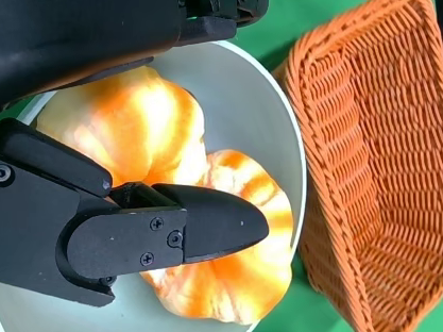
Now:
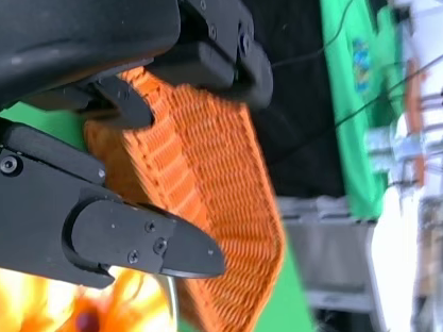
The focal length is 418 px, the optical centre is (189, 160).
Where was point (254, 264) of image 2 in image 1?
[427, 258]
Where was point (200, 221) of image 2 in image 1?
[367, 199]
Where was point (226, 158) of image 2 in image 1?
[413, 134]
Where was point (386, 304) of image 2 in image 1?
out of view
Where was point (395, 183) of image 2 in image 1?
out of view
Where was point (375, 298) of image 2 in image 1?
out of view
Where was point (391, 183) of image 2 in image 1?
out of view
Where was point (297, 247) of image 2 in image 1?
out of view
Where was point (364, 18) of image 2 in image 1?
out of view
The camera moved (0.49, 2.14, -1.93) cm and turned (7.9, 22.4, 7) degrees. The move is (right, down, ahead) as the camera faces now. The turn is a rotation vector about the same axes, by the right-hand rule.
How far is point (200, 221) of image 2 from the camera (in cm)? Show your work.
Match in image 1: (367, 199)
Lens distortion: small
Without the rotation = (367, 199) rotated by (-7.9, -22.4, -7) degrees = (202, 242)
Shift in y = 242 - 221 = 21 px
Pixels from centre = 242 - 160 = 82 px
Depth = (focal length · move down - pixels from centre · move ahead) / shift = (418 · 2.14 - 82 · (-1.93)) / 21 = (894.52 - (-158.26)) / 21 = 1052.78 / 21 = 50.1 cm
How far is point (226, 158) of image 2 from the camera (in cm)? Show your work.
Match in image 1: (413, 134)
Lens distortion: small
Without the rotation = (413, 134) rotated by (-7.9, -22.4, -7) degrees = (230, 177)
Shift in y = 177 - 158 = 19 px
Pixels from centre = 177 - 160 = 17 px
Depth = (focal length · move down - pixels from centre · move ahead) / shift = (418 · 2.14 - 17 · (-1.93)) / 19 = (894.52 - (-32.81)) / 19 = 927.33 / 19 = 48.8 cm
